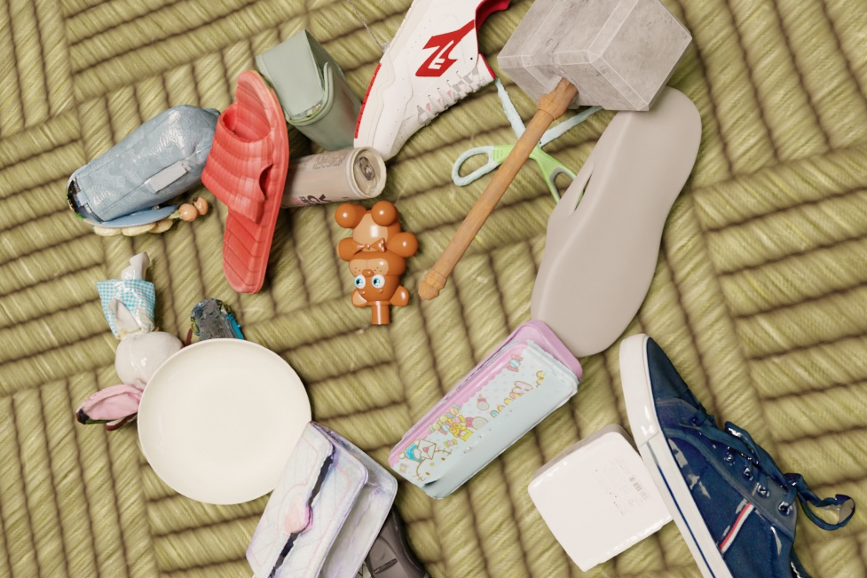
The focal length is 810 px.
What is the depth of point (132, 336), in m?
0.88
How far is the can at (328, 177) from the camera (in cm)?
86.8
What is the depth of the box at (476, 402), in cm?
76.9
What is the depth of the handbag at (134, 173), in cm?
93.0
